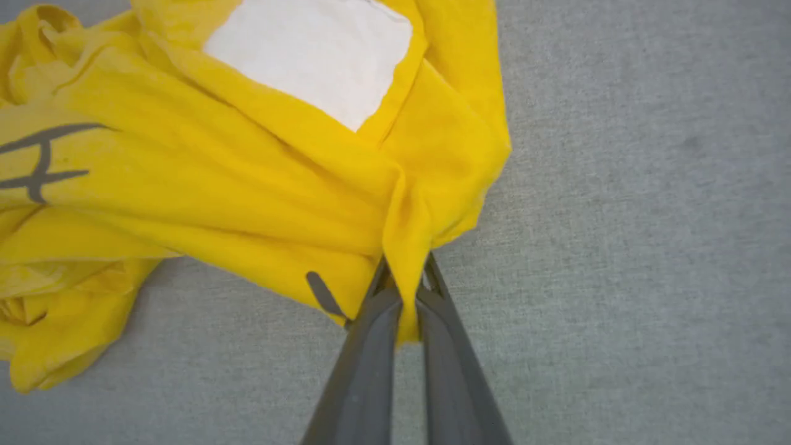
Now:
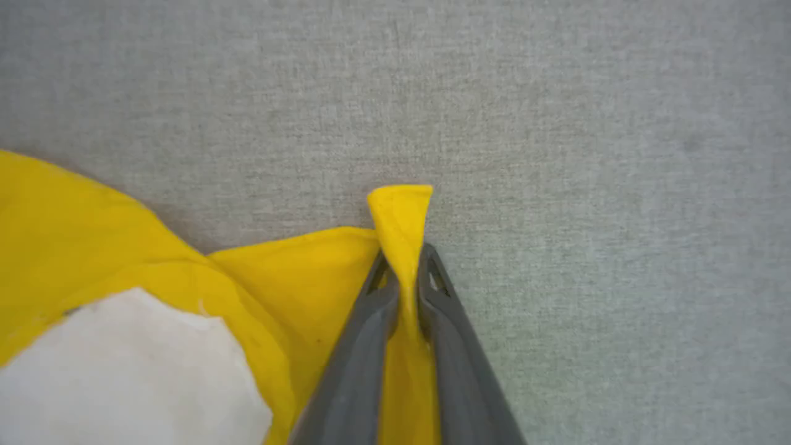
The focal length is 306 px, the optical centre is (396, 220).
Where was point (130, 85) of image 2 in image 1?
out of view
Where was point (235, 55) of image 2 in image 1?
out of view
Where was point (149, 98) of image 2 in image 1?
out of view
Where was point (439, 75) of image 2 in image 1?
out of view
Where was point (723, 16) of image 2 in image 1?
out of view
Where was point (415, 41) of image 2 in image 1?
out of view
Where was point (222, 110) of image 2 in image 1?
out of view
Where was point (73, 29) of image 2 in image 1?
out of view
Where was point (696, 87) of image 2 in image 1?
out of view
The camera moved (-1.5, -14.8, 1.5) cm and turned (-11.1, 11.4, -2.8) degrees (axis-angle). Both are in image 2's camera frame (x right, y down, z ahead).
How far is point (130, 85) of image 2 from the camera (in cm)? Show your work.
In image 1: out of view, so can't triangulate
Depth by eye ≈ 10.0 cm
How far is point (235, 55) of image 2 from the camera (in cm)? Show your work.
In image 1: out of view, so can't triangulate
Depth by eye ≈ 9.9 cm
